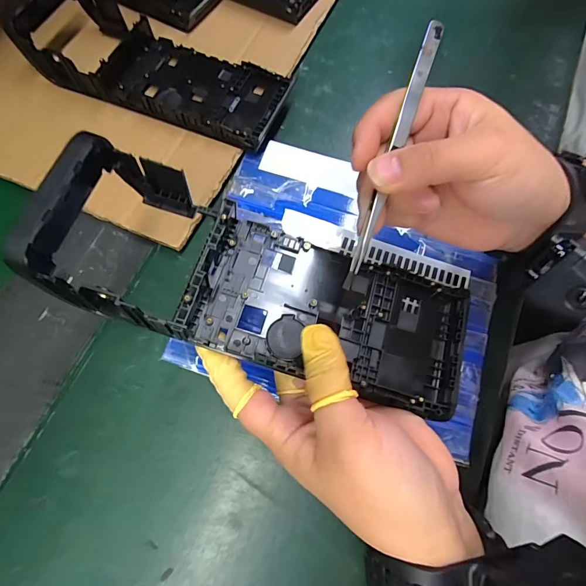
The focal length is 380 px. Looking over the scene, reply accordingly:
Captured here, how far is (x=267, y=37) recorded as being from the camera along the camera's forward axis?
0.355 meters

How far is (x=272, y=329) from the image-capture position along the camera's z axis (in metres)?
0.201

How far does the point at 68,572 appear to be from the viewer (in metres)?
0.214

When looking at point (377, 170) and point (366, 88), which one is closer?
point (377, 170)

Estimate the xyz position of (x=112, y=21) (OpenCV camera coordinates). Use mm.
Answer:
(-162, -243, 342)

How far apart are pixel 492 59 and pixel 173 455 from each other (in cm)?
44.6

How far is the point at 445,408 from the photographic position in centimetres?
19.3

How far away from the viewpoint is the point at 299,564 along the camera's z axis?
0.709ft

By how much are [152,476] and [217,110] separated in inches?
10.65

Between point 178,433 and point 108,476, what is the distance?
46 millimetres

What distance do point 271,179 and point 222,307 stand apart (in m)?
0.139

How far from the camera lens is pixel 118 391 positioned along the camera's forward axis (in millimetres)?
246

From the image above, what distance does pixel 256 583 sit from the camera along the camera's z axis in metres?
0.215

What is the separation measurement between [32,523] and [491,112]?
0.334 metres

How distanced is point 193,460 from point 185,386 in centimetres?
4.5

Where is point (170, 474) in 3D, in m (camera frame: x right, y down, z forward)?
(-0.074, 0.109, 0.230)

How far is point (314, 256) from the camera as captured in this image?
216 millimetres

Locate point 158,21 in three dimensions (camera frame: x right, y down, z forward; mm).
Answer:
(-127, -256, 361)

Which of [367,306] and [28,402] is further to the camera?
[28,402]

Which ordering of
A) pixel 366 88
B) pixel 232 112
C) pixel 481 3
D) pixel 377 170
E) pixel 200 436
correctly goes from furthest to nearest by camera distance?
pixel 481 3, pixel 366 88, pixel 232 112, pixel 200 436, pixel 377 170

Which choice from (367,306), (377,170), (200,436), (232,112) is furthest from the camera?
(232,112)

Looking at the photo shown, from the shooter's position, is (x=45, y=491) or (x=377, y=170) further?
(x=45, y=491)

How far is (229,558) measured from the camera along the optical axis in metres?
0.219
